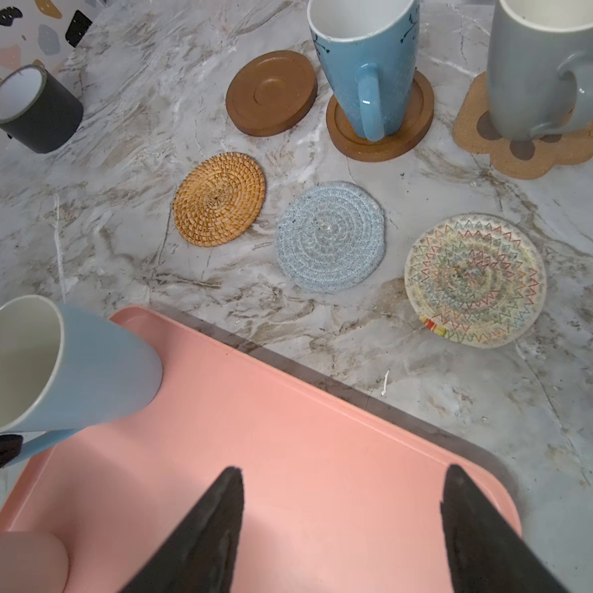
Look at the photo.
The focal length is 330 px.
Q: In which direction and by how much should the end effector translate sideways to align with the brown wooden disc at (272, 91)? Roughly is fine. Write numbers in words.
A: left seventy-six millimetres
Q: So is the grey cup left of the fingers, or right of them?
A: right
Q: Report the horizontal and vertical correction that brings the gripper in line with the paw-shaped coaster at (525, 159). Roughly is fine. Write numbers in words.
A: right one hundred sixty-one millimetres, up fifty-five millimetres
Q: Estimate the left/right move needed to align the gripper with the light blue mug at (364, 70). Roughly is fine. Write numbers in words.
A: right nineteen millimetres
Q: Using the camera on the wrist, should the hand be nudged up or down to point right at the light blue mug at (364, 70)?
A: up
